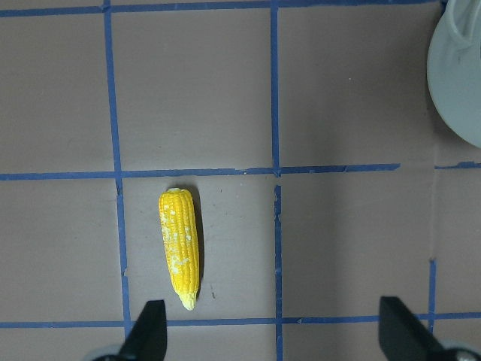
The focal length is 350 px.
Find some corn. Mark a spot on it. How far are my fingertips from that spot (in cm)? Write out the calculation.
Where the fingertips would meet: at (269, 306), depth ≈ 16.0 cm
Corn: at (176, 204), depth ≈ 48.8 cm
Ahead = object depth − fingertip depth = 48.8 − 16.0 = 32.8 cm
Right of the fingertips ≈ -10.5 cm
Down from the fingertips ≈ -2.5 cm
Straight-line distance = √(ahead² + right² + down²) = √(32.8² + (-10.5)² + (-2.5)²) = 34.5 cm
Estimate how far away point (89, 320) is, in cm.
55.6
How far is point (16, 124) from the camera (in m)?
0.52
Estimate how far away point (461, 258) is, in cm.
54.0
